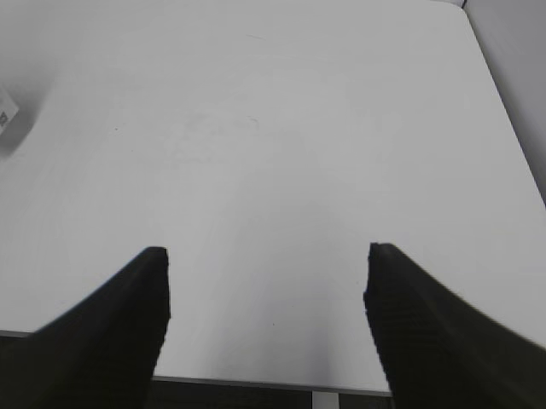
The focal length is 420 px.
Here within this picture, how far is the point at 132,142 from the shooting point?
1.473ft

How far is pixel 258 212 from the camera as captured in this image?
0.41m

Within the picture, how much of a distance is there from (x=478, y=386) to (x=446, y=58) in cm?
61.1

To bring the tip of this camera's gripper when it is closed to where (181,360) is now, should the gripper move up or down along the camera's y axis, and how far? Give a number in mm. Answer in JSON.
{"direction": "down", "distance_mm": 106}

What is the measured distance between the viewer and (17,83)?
19.14 inches

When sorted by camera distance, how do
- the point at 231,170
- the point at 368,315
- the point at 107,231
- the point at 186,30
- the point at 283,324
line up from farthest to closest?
the point at 186,30
the point at 231,170
the point at 107,231
the point at 283,324
the point at 368,315

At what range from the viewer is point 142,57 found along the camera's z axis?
0.54 m

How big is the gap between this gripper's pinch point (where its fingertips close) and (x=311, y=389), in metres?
0.24

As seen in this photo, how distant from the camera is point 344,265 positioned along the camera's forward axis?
0.38 m

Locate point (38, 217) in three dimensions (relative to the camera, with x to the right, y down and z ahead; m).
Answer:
(-0.215, 0.026, 0.385)

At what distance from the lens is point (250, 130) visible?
18.71 inches

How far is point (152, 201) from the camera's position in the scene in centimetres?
40.6

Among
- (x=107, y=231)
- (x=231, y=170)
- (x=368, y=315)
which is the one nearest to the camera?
(x=368, y=315)

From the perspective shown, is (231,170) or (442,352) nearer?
(442,352)

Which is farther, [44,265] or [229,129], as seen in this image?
[229,129]

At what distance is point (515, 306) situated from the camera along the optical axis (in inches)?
14.72

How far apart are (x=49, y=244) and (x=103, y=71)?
9.46 inches

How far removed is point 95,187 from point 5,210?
78 millimetres

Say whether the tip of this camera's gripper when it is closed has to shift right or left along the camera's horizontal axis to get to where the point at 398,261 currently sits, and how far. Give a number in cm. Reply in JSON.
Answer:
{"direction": "right", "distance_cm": 3.2}

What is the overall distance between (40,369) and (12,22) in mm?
628

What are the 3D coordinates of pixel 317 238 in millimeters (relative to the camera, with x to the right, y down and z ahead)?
(41, 47, 399)

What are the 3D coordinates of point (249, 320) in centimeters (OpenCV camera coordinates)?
(-2.1, 10.9, 34.5)

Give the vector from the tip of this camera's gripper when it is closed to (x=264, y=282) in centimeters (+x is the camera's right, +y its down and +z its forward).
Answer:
(-0.8, 5.7, 24.5)

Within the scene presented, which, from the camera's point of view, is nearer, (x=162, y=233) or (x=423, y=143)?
(x=162, y=233)

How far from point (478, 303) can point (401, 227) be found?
0.307 ft

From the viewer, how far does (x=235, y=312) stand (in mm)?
349

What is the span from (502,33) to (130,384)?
26.06 inches
